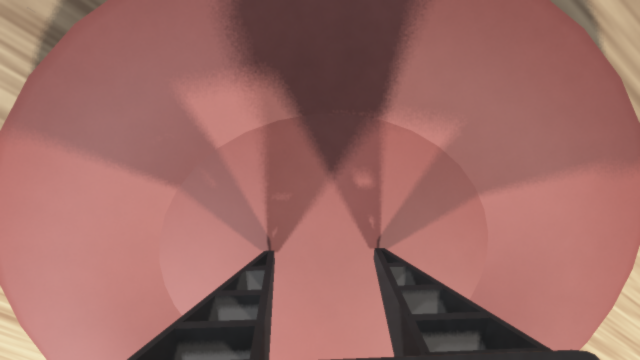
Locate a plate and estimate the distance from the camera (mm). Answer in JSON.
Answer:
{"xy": [316, 169], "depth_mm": 144}

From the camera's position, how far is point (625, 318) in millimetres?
198

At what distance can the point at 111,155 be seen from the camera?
0.421 feet

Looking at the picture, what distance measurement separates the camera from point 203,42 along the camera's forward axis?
111mm

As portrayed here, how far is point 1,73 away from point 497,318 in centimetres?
17.8

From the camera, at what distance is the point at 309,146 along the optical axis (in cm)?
13.9

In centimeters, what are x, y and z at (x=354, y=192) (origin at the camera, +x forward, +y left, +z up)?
(14.9, -1.4, -0.5)

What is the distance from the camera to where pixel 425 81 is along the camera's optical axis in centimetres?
12.4

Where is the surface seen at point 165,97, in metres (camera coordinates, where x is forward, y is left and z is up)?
(0.120, 0.049, 0.026)

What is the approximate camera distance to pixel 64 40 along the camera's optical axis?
0.339 ft

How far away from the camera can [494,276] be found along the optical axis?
171 millimetres

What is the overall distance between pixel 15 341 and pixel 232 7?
0.635 feet

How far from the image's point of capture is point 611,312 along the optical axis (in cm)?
19.5
